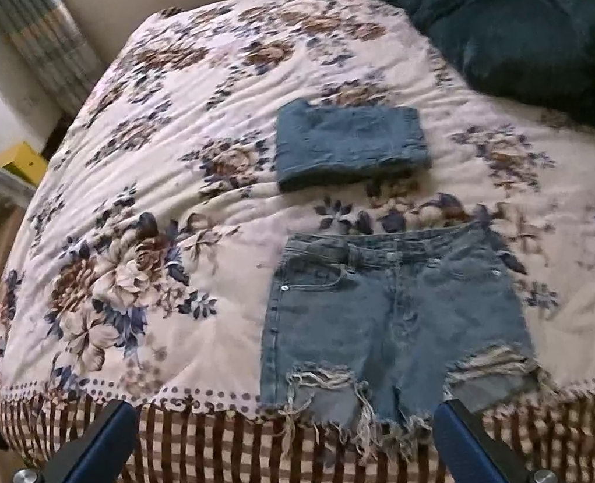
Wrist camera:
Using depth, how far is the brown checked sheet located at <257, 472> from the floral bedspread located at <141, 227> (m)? 0.50 m
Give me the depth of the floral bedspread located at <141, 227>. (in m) 0.67 m
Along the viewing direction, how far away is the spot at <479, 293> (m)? 0.50 m
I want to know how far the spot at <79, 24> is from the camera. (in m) 1.52 m
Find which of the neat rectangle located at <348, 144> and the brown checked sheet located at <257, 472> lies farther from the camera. The neat rectangle
